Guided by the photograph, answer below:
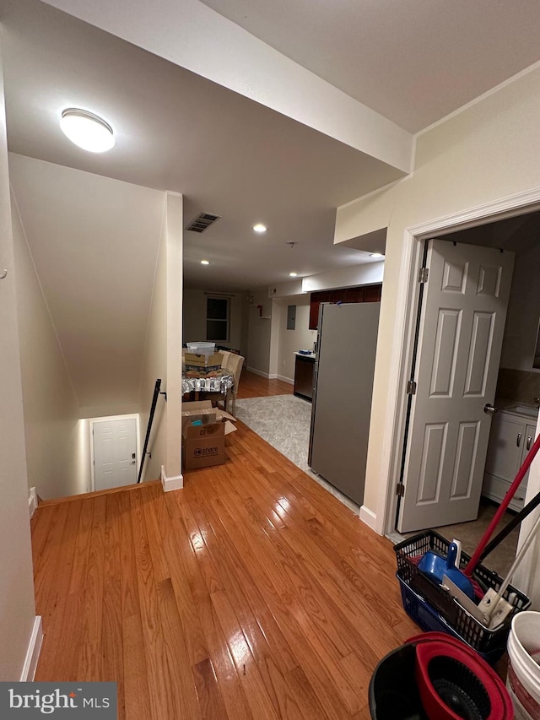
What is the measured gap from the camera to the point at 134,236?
2350 millimetres

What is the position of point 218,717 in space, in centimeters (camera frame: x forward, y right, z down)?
(101, -18, 127)

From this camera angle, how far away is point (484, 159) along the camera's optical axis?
4.55 ft

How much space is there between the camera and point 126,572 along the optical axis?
1.58 m

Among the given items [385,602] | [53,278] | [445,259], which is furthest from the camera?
[53,278]

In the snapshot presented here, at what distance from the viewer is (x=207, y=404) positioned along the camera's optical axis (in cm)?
336

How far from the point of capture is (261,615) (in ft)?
4.51

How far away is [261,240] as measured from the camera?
10.7 ft

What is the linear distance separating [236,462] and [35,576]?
169cm

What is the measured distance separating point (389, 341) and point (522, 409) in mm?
1413

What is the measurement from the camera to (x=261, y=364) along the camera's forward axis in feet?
25.8

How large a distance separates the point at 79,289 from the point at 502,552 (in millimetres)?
3936

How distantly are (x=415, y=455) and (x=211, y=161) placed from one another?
89.5 inches

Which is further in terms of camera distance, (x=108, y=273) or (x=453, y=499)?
(x=108, y=273)

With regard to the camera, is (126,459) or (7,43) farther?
(126,459)

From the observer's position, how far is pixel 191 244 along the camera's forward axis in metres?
3.54

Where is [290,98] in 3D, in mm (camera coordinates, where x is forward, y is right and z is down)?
(1288, 94, -1195)

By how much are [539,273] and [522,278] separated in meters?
0.12

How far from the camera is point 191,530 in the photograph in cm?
194

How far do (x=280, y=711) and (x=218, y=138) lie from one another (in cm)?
249

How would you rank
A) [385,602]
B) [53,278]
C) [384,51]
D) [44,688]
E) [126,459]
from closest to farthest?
[44,688] < [384,51] < [385,602] < [53,278] < [126,459]

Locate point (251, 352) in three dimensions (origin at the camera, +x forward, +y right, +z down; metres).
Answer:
(8.38, -0.54, -0.23)

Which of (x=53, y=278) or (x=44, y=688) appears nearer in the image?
(x=44, y=688)
